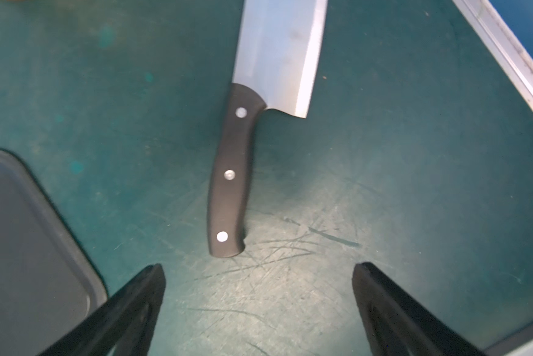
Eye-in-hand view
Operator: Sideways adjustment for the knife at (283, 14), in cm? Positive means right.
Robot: +1.9
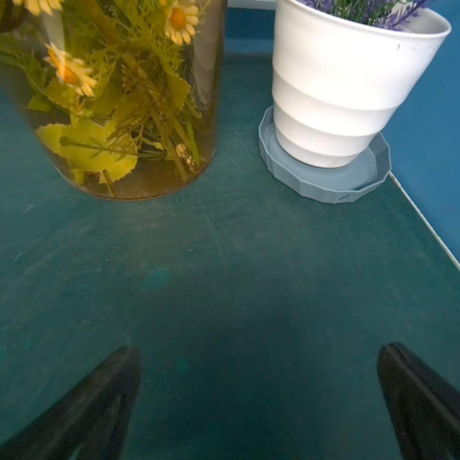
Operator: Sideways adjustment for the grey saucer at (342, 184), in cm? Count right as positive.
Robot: +8.4
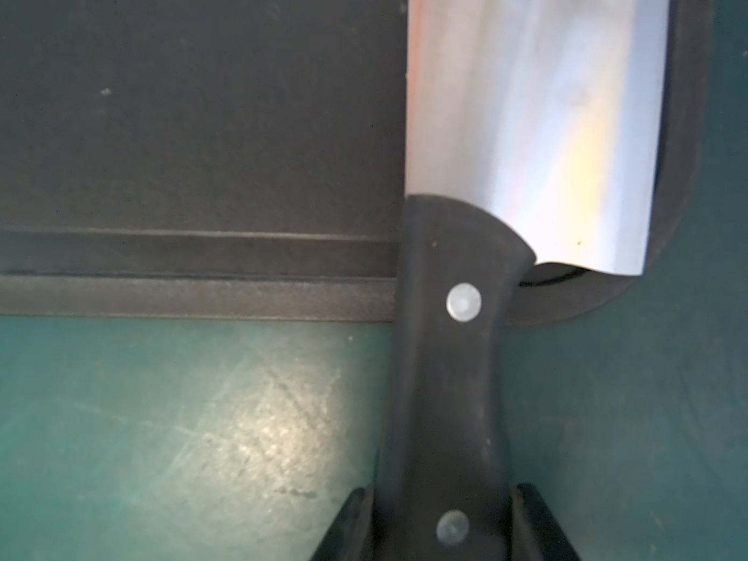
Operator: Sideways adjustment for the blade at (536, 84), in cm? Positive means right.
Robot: +1.9
